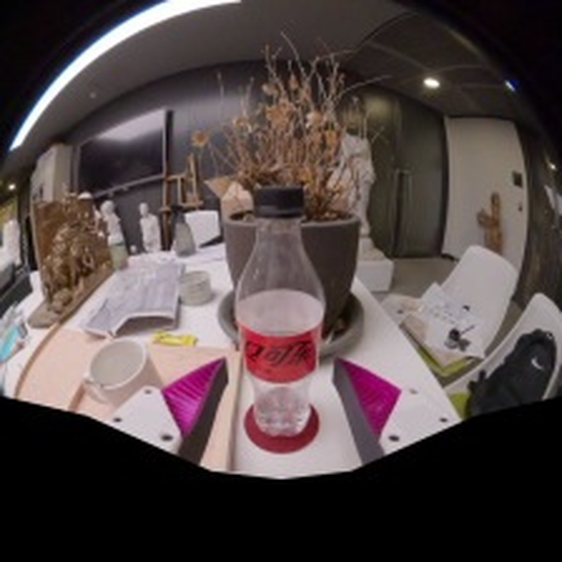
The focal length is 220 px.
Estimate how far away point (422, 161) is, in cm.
240.1
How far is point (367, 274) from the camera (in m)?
1.950
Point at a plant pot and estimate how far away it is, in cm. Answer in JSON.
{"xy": [329, 249], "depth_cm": 27.6}
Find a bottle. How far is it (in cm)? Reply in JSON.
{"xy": [279, 294], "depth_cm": 12.1}
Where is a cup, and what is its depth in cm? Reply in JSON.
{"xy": [119, 370], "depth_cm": 21.6}
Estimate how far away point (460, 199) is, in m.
2.426
